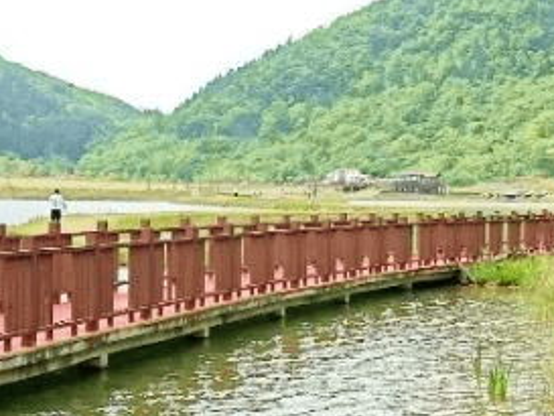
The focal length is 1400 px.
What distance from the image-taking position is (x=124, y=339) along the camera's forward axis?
17.3m

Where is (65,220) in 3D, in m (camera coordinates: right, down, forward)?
(-10.11, 0.56, 70.63)

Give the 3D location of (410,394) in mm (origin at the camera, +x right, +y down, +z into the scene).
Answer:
(1400, 1938, 14595)

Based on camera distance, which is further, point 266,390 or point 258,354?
point 258,354

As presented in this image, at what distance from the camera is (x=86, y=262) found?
16.7 meters

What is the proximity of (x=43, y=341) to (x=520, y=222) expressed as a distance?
902 inches

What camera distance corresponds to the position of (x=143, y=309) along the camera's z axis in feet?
59.7

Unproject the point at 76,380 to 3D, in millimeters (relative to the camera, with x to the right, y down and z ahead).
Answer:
(-2155, 1880, 15906)

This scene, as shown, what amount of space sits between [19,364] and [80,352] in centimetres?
147

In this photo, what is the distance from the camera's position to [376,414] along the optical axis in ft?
44.1

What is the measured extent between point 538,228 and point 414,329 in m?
17.6

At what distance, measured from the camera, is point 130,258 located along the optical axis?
60.1 feet

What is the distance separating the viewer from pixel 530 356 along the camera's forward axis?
57.0ft

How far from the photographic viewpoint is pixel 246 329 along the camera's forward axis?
21.4 meters

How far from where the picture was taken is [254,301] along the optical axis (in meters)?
22.0

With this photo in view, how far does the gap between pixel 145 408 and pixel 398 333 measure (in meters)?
7.32

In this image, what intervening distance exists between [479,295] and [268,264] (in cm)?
622

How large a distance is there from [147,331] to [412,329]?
4.93 meters

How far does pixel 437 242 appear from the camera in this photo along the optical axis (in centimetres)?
3198
